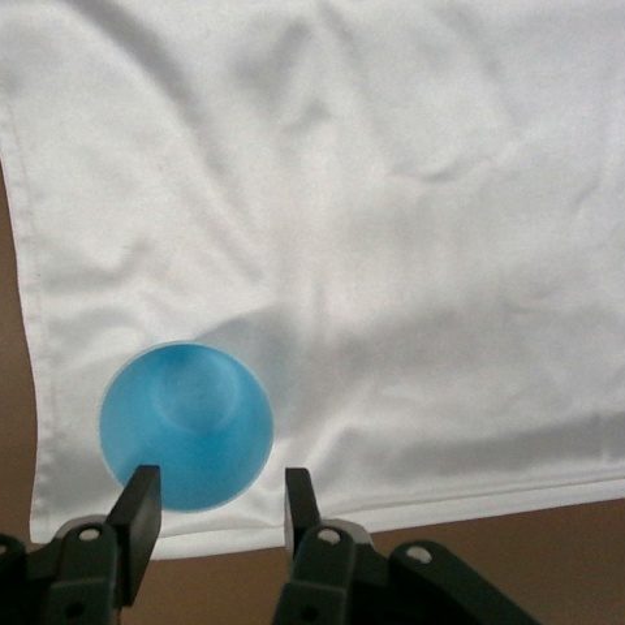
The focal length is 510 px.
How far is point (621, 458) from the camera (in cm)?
31.0
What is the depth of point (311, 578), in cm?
9.8
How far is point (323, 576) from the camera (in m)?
0.100
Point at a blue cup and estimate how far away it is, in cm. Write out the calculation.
Position in the image: (186, 425)
Edges: (112, 380), (261, 471)
Size in pixels = sqrt((261 - 112)^2 + (471 - 380)^2) = 175 px
Actual size: about 8.1 cm
Distance = focal length * actual size / size in pixels = 510 * 8.1 / 175 = 23.6 cm
